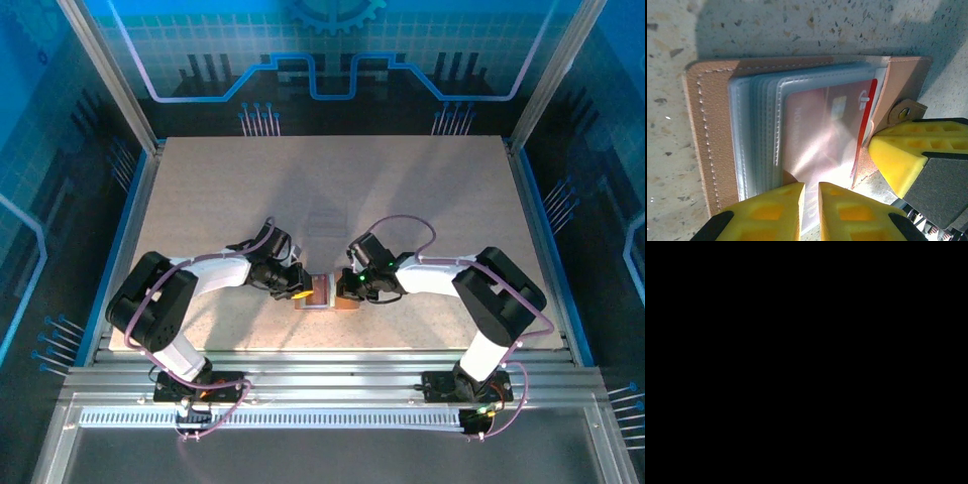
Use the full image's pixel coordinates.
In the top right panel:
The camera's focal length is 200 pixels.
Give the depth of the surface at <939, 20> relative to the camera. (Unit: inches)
5.5 inches.
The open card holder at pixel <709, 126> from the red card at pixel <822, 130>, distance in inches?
Somewhere around 1.7 inches.
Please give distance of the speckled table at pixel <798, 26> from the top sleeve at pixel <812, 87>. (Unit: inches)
Roughly 1.0 inches in a straight line.
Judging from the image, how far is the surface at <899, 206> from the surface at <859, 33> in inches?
Best guess: 11.8 inches.
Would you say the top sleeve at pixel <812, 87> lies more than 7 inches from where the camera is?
No.
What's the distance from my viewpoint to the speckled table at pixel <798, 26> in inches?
It's 2.9 inches away.
